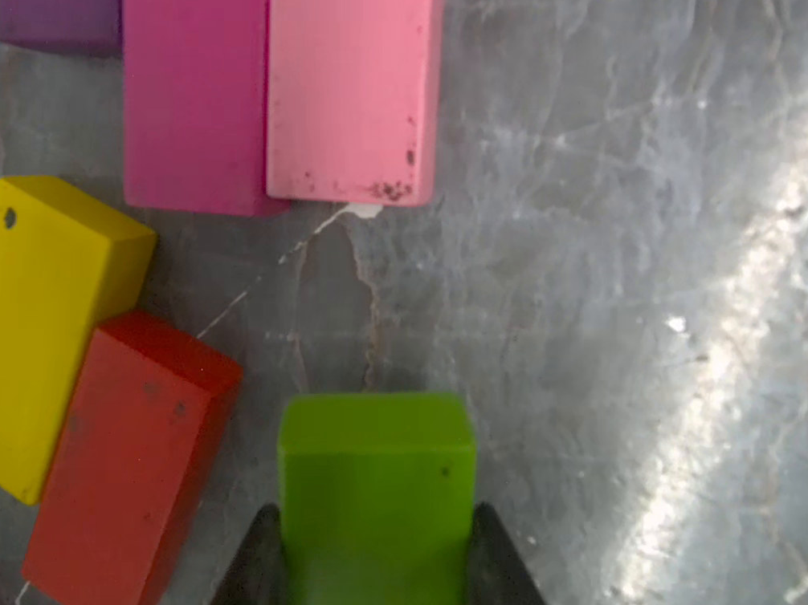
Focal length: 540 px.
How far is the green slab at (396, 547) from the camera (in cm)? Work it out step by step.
Physical size ≈ 2.8 cm
Opposite edges: (284, 547), (466, 547)
Size in the image = 466 − 284 = 182 px
Depth = focal length × physical size ÷ size in the image = 540 × 2.8 ÷ 182 = 8.3 cm
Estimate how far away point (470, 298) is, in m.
0.105
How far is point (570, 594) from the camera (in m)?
0.106
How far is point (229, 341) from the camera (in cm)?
11.8
